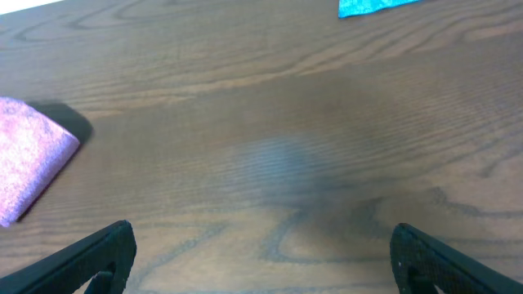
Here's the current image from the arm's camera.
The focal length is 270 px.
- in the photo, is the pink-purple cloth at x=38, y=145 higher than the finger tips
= yes
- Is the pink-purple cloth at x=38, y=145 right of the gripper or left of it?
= left
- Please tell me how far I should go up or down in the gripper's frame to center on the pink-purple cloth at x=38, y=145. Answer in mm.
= 58 down
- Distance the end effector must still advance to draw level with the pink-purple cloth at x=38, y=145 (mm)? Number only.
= 209
